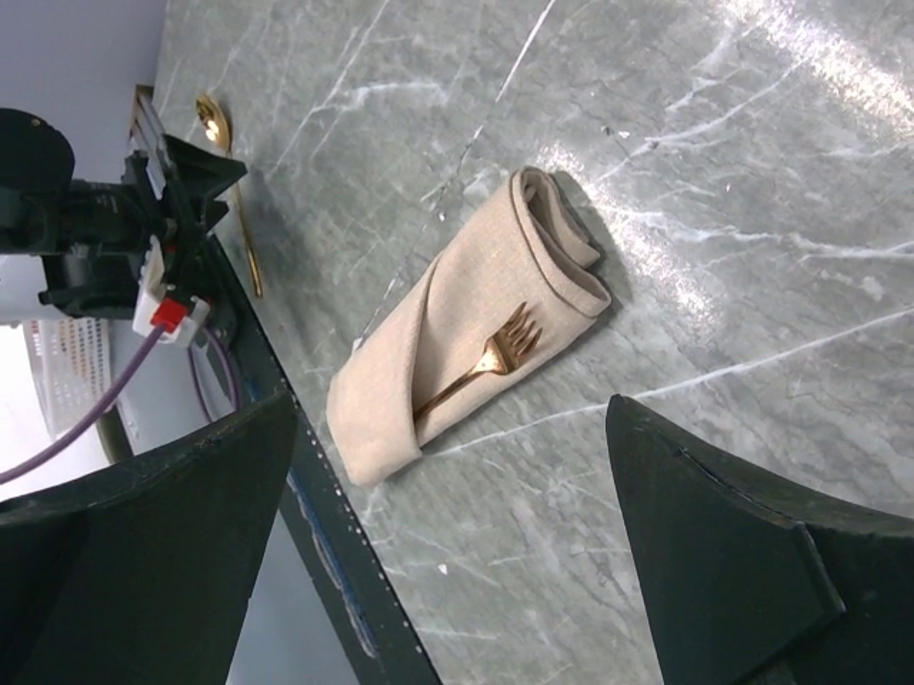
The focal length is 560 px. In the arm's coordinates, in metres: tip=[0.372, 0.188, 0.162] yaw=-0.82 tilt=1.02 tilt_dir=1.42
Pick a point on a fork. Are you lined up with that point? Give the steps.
Fork: at (511, 343)
Spot straight below the gripper: (689, 348)
Error right in the picture ≈ -0.088 m
Error up in the picture ≈ -0.005 m
Picture right, in the arm's axes = (cos(yaw), sin(yaw)) = (cos(-0.82), sin(-0.82)) = (0.682, -0.731)
Picture up, in the arm's axes = (-sin(yaw), cos(yaw)) = (0.731, 0.682)
Move = error right × picture right + error up × picture up = -0.088 × (0.682, -0.731) + (-0.005) × (0.731, 0.682) = (-0.064, 0.061) m
Target = tip + move = (0.372, 0.188) + (-0.064, 0.061) = (0.308, 0.249) m
Distance to move = √((-0.064)² + 0.061²) = 0.088 m
Lined up (within 0.02 m)? 0.088 ≥ 0.02, so no
